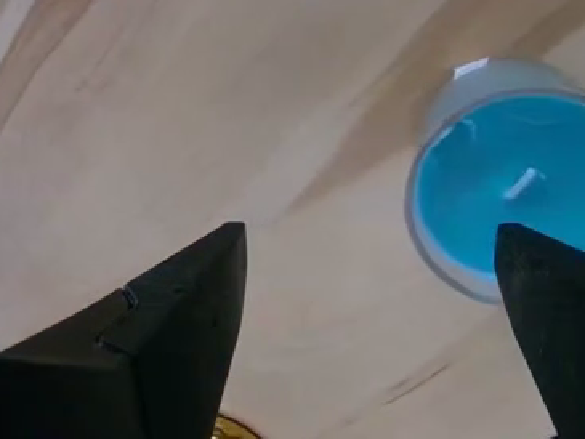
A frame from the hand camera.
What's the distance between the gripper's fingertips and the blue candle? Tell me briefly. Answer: roughly 1.6 in
